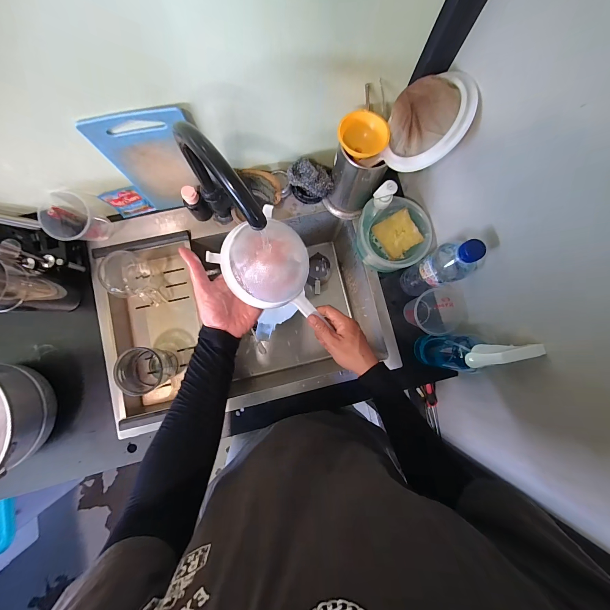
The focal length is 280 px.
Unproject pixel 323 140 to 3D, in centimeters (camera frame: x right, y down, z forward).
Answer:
(3.6, -31.8, 54.1)

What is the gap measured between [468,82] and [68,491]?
209.5 centimetres

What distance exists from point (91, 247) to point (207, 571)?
2.119 ft

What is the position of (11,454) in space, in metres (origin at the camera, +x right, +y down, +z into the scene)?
(-0.482, 0.246, 0.461)

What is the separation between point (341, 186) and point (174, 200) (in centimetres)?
36.0

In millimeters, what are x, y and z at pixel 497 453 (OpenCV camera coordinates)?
(373, 287, 543)

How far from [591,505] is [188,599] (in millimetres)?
490

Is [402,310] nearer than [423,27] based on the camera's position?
No

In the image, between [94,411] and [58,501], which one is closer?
[94,411]

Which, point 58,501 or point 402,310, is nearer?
point 402,310

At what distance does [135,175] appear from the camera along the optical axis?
1.677 ft

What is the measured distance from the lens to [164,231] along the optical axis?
62.8 cm

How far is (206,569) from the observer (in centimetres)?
21.2

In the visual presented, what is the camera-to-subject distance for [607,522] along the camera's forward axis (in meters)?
0.35

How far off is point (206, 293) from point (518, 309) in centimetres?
45.8

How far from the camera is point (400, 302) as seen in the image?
623 mm

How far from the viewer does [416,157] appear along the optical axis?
1.395 ft

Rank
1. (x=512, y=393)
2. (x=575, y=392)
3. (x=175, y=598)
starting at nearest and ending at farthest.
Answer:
(x=175, y=598) → (x=575, y=392) → (x=512, y=393)

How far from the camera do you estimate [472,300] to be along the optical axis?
1.630 ft

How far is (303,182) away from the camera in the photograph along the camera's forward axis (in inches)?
21.78

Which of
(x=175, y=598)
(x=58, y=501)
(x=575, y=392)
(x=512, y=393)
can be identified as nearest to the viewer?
(x=175, y=598)

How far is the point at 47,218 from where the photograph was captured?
0.52m

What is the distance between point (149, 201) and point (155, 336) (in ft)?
0.97
